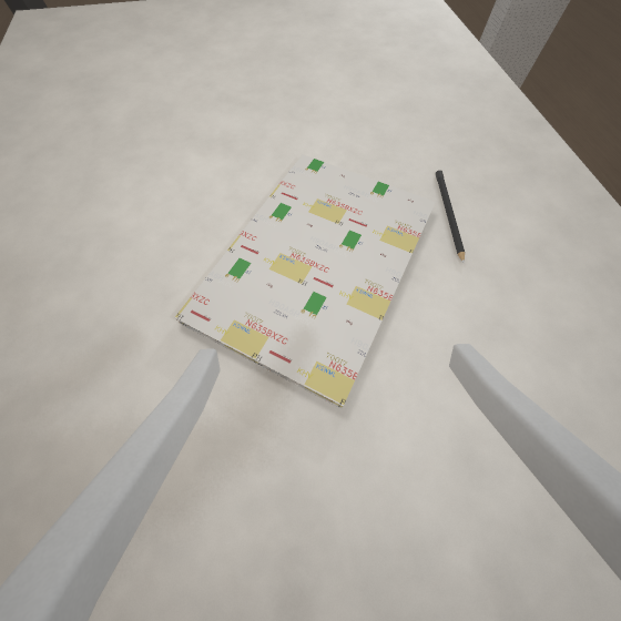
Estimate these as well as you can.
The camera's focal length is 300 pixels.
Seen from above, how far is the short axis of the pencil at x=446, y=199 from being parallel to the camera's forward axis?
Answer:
89 deg.
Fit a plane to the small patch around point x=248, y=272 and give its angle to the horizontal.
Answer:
0 deg.
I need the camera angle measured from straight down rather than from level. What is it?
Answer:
26 deg.
